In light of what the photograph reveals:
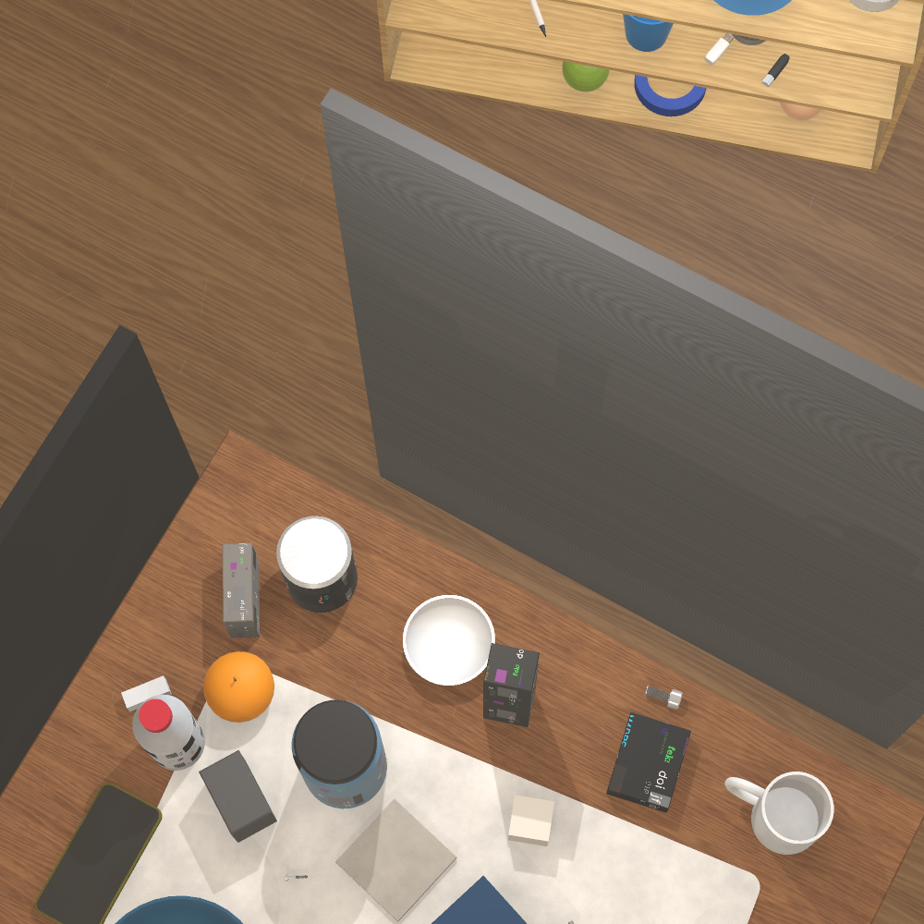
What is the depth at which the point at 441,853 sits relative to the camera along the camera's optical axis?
2.09 metres

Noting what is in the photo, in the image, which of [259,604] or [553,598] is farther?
[553,598]

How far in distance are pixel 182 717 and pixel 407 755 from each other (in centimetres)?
24.2

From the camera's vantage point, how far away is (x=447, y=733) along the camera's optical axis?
7.004 ft

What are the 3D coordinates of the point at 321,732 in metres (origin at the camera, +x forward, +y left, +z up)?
(1.980, 0.132, -0.253)

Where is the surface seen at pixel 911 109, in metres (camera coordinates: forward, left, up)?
(3.327, -0.706, 0.553)

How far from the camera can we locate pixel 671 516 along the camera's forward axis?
258.4 centimetres

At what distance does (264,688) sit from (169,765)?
12.1 cm

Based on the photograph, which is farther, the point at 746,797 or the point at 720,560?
the point at 720,560

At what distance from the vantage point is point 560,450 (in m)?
2.58

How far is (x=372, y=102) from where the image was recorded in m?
3.34

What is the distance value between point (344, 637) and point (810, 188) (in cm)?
143.5

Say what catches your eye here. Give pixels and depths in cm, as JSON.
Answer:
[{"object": "block", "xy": [145, 692], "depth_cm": 213.1}, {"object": "box", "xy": [649, 762], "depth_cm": 209.6}]

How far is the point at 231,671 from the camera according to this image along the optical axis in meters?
2.09

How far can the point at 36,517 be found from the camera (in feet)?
6.95

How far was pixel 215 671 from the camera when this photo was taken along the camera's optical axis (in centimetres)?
209.4

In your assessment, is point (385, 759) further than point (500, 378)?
No

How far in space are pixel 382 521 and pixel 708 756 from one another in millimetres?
411
